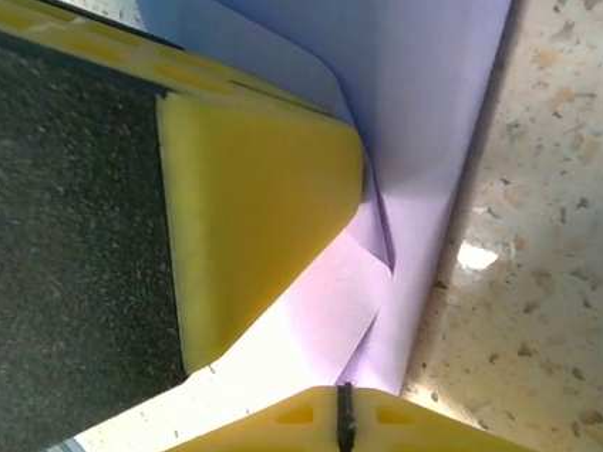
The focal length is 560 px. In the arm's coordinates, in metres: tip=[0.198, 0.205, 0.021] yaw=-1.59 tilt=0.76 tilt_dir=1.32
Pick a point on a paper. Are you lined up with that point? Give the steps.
Paper: at (420, 34)
Spot straight below the gripper: (403, 375)
Gap right in the picture ≈ 0.002 m
Gap up in the picture ≈ 0.061 m
Picture right, in the arm's axes = (cos(yaw), sin(yaw)) = (cos(-1.59), sin(-1.59)) = (-0.019, -1.000)
Picture up, in the arm's axes = (-sin(yaw), cos(yaw)) = (1.000, -0.019)
Move = gap right * picture right + gap up * picture up = 0.002 * (-0.019, -1.000) + 0.061 * (1.000, -0.019) = (0.061, -0.003) m
Target = tip + move = (0.198, 0.205) + (0.061, -0.003) = (0.259, 0.202) m
Length of the move = sqrt(0.061^2 + (-0.003)^2) = 0.061 m
Lined up (within 0.02 m)? 0.061 >= 0.02, so no
